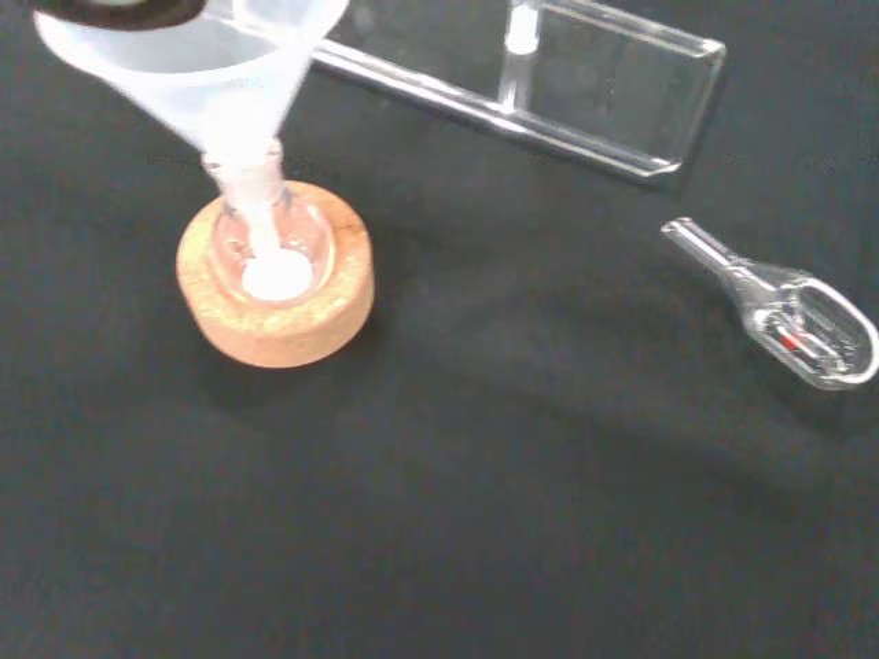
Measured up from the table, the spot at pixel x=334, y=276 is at 2.9 centimeters.
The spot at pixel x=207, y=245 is 2.9 centimeters above the table.
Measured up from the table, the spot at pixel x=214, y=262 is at 3.0 centimeters.
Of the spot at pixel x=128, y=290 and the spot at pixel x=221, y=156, the spot at pixel x=128, y=290 is lower.
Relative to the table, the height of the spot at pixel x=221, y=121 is 12.7 centimeters.
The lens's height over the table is 32.1 centimeters.
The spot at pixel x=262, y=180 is 8.2 centimeters above the table.
